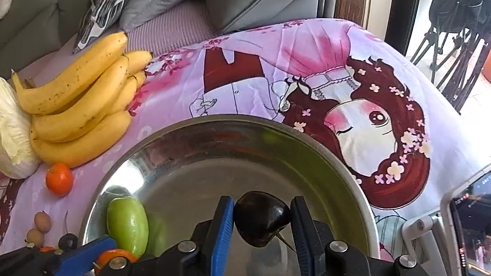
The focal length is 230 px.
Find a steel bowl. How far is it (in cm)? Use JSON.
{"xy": [180, 171], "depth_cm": 21.2}
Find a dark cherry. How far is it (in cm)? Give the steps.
Location: (260, 215)
Opposite edges: (241, 196), (276, 234)
Size in the image = sqrt((276 - 241)^2 + (234 - 196)^2) = 52 px
Physical size: about 2.7 cm
Distance from the camera = focal length * physical size / size in the image = 230 * 2.7 / 52 = 11.9 cm
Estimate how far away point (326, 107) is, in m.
0.239
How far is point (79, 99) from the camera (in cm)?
22.9
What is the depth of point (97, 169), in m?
0.227
